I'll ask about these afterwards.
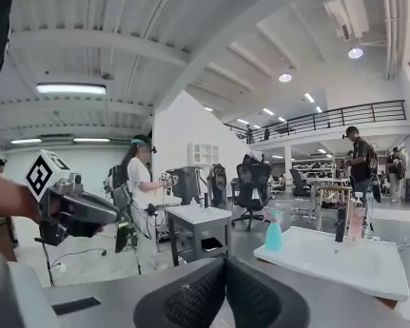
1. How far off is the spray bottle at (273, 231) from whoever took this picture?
0.57 m
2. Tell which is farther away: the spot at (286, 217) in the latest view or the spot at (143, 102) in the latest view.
The spot at (143, 102) in the latest view
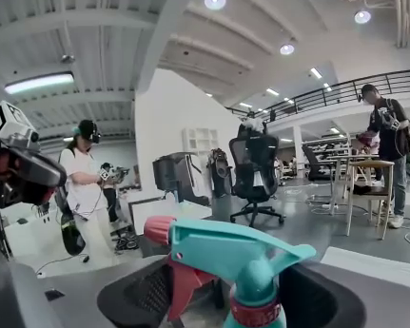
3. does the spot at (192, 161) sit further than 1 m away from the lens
Yep
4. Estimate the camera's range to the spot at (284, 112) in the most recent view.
6.88 m
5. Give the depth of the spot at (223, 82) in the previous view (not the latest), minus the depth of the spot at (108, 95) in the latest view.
4.93 m
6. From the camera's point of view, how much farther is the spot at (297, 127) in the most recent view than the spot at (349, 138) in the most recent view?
1.74 m
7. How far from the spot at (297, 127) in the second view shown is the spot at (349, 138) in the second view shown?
2.27 m
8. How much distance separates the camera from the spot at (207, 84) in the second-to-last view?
8.00 m
